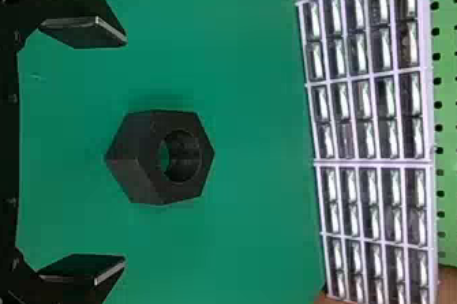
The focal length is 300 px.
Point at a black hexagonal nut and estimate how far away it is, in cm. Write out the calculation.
Pixel: (157, 131)
Endpoints: (105, 158), (213, 158)
Size in the image = 213 - 105 = 108 px
True size ≈ 10.0 cm
Depth = focal length × true size / size in the image = 300 × 10.0 / 108 = 27.8 cm
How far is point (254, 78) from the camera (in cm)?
46.8
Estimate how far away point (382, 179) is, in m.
0.566
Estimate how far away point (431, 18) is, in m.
0.594
